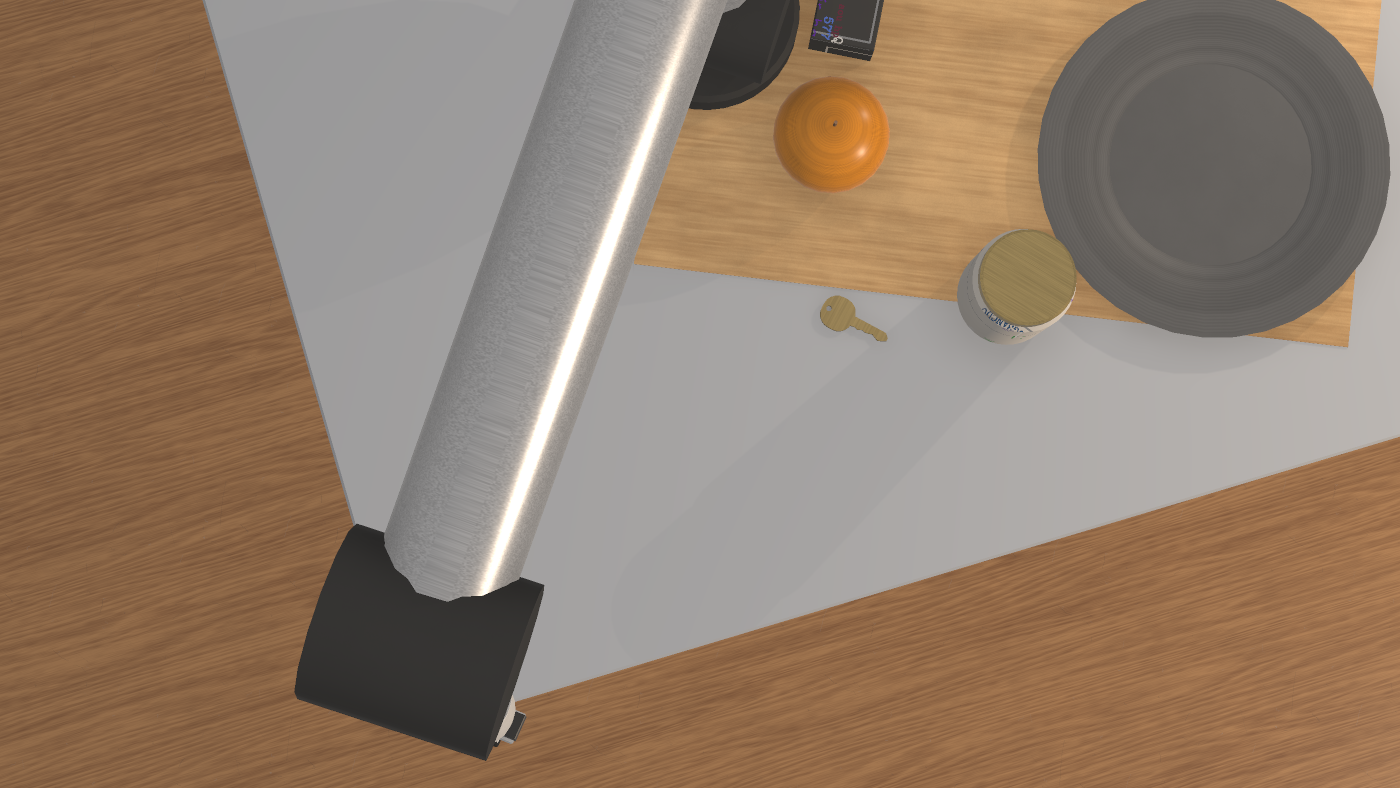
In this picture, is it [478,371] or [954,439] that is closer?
[478,371]

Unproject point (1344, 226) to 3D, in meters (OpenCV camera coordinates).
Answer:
(0.463, -0.120, 1.740)

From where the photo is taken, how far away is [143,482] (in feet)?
8.191

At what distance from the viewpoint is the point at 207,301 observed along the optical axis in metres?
2.511

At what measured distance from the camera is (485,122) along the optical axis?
1752 millimetres

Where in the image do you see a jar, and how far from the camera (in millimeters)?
(1017, 286), 1630 millimeters

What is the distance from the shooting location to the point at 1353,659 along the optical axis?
8.195ft

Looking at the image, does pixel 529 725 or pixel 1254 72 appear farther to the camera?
pixel 529 725

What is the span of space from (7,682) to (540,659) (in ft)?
3.175

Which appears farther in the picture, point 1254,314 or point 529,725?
point 529,725

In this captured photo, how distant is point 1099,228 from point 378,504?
55.3 cm

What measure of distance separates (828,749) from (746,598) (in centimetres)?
79.3

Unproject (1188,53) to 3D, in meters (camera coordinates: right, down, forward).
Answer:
(0.353, -0.246, 1.754)

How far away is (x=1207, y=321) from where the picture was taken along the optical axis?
173.2 centimetres

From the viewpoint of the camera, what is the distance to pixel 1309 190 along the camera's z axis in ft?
5.741

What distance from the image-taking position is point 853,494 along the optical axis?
1735 millimetres

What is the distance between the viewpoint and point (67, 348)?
8.222ft

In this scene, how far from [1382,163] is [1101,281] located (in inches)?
8.68
